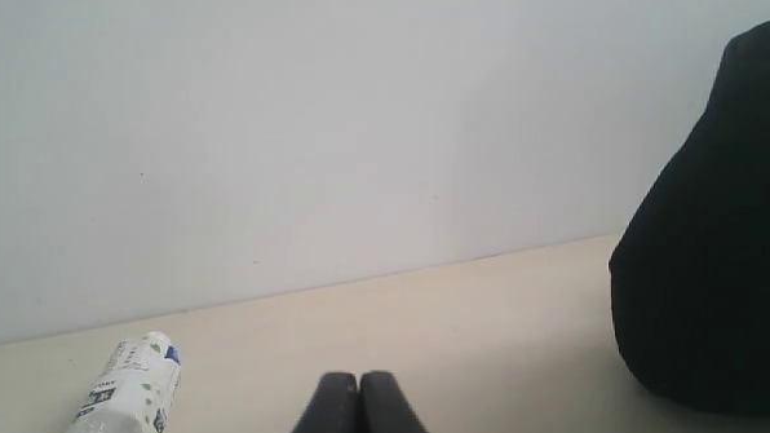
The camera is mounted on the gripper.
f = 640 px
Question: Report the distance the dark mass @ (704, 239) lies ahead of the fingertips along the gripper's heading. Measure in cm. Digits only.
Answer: 21.2

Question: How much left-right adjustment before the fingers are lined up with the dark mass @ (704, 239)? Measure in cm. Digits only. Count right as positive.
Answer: 18.3

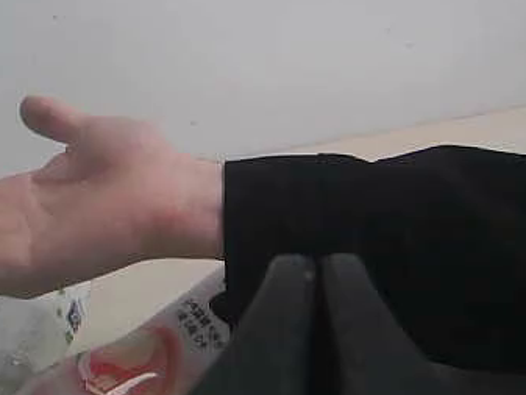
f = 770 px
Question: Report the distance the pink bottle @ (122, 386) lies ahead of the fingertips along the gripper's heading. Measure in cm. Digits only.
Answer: 17.6

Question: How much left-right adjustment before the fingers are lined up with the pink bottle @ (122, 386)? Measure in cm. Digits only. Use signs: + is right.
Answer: -8.4

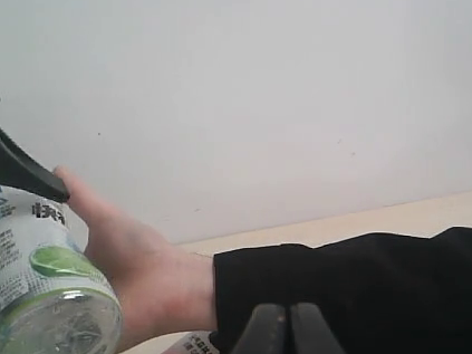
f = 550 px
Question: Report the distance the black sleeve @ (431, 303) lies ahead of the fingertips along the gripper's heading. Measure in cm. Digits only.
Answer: 17.0

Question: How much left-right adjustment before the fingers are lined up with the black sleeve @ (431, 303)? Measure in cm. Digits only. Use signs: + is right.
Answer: 8.4

